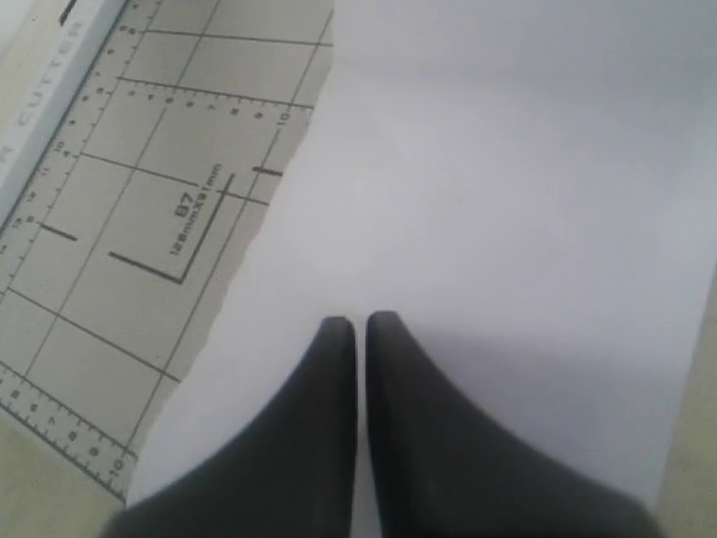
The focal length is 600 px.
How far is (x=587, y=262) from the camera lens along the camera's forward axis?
4.94 inches

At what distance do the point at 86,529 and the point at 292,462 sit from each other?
0.165 metres

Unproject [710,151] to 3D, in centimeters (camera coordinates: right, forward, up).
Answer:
(7.3, 12.6, 2.4)

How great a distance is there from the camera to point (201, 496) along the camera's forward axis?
64mm

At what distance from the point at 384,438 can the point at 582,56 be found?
100mm

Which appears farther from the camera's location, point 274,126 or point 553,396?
point 274,126

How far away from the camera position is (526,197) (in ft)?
0.439

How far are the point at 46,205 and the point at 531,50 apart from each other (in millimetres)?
164

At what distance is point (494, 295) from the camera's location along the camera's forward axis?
129mm

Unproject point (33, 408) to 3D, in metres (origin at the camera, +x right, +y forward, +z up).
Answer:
(-0.094, 0.176, -0.040)

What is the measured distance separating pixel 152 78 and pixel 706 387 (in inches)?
7.37

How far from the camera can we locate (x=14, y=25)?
338 mm

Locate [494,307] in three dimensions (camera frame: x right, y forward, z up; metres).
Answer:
(0.029, 0.128, -0.008)

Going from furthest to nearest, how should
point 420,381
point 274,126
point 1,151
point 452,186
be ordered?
point 1,151
point 274,126
point 452,186
point 420,381

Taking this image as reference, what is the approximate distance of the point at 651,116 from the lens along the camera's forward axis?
0.129 m

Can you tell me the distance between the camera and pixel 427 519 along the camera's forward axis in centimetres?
6.1

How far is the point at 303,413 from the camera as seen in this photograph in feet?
0.267

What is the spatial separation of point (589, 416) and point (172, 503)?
0.086 metres

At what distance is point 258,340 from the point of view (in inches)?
5.82

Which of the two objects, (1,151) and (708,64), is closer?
(708,64)

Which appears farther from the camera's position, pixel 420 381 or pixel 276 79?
pixel 276 79

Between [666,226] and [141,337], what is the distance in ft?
0.433

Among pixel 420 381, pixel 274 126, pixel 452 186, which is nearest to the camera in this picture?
pixel 420 381
